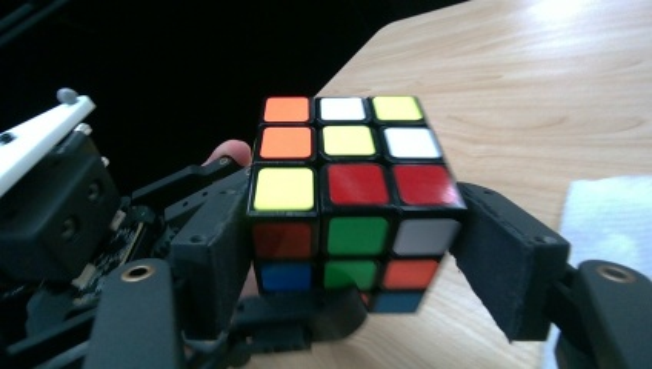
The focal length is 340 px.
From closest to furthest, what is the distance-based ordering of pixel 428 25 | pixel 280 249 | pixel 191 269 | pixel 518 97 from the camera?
pixel 191 269
pixel 280 249
pixel 518 97
pixel 428 25

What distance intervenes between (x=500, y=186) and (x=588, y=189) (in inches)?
1.94

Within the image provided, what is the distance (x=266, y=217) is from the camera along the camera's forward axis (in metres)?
0.082

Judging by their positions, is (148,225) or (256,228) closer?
(256,228)

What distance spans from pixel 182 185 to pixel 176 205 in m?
0.010

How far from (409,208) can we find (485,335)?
13.0 cm

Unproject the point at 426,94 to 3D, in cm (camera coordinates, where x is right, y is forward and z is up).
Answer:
(11.2, 36.9, 9.9)

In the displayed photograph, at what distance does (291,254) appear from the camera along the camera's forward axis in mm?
97

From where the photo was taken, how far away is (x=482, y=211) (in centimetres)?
8.0

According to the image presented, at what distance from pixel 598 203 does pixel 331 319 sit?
18.2cm

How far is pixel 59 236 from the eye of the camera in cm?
11.5

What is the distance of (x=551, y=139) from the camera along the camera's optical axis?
9.34 inches

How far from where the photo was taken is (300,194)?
0.310 ft

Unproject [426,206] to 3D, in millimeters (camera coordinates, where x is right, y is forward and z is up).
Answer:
(27, 90, -6)

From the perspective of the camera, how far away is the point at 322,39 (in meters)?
1.108

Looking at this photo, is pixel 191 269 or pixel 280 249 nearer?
pixel 191 269

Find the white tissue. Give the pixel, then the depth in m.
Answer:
(608,220), 0.180 m

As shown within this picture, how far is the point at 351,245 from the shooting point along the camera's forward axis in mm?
96
